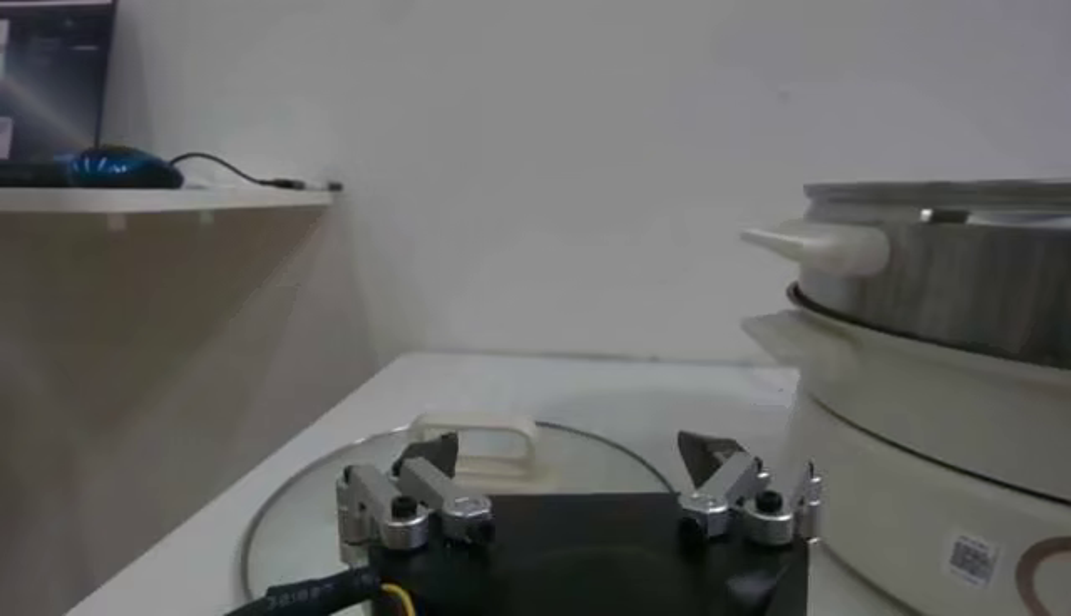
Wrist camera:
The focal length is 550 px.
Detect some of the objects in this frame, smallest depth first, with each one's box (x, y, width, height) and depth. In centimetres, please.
white electric steamer pot: [743, 181, 328, 435], 24.7 cm
glass pot lid: [241, 413, 432, 186], 34.7 cm
blue computer mouse: [67, 146, 117, 43], 45.6 cm

